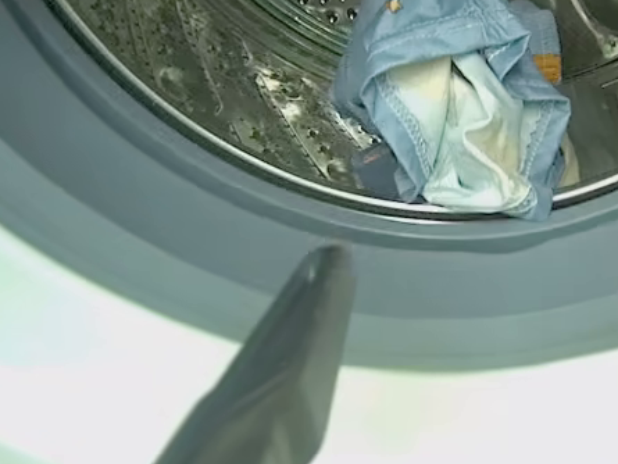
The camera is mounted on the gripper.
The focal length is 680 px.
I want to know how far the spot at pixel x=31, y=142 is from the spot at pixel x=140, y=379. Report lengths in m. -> 0.10
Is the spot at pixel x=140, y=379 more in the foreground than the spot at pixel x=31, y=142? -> no
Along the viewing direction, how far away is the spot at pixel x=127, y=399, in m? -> 0.28
